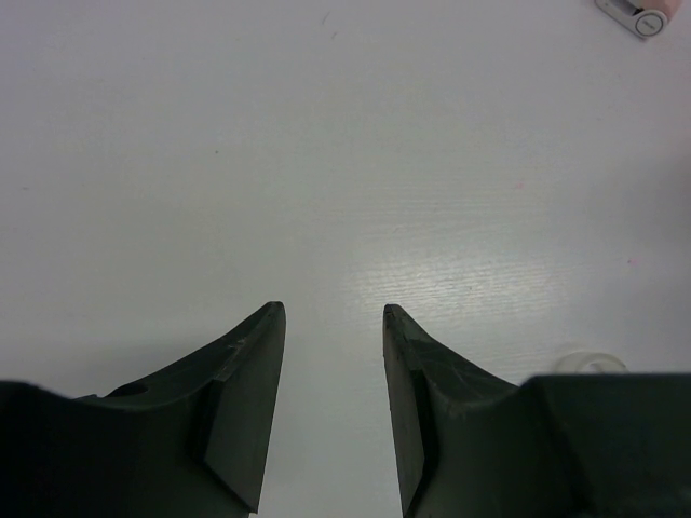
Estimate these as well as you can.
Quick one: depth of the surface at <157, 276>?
29.1 centimetres
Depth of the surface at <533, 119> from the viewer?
34.3 centimetres
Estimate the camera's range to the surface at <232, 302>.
29.4 centimetres
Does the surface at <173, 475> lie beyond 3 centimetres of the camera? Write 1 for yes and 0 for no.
1
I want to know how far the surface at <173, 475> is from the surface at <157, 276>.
25.5 centimetres
